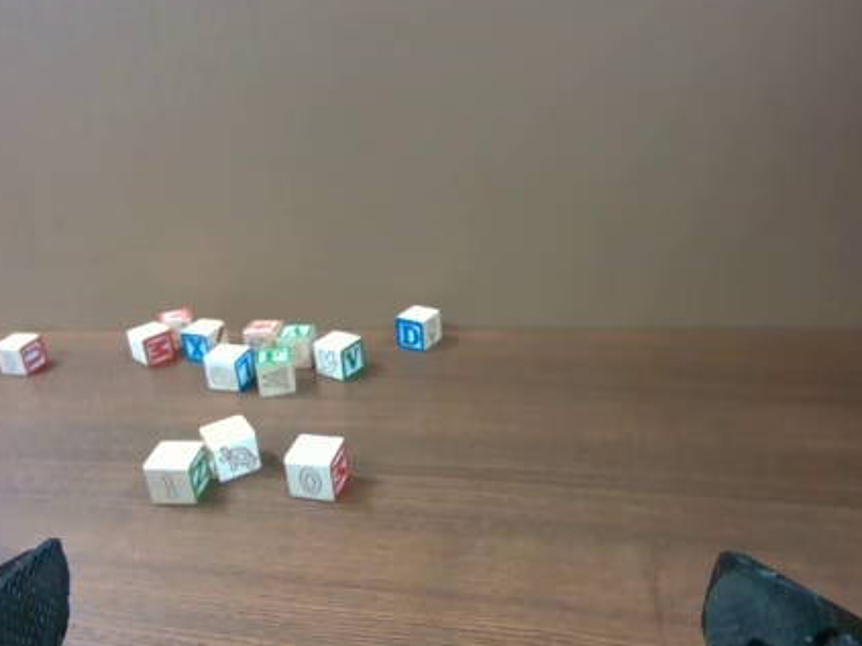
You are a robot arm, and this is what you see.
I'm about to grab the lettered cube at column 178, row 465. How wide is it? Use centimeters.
4 cm

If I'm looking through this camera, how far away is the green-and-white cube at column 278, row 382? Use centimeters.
55 cm

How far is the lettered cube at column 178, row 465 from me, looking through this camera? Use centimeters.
41 cm

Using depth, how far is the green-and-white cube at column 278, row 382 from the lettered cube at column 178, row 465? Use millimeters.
146 mm

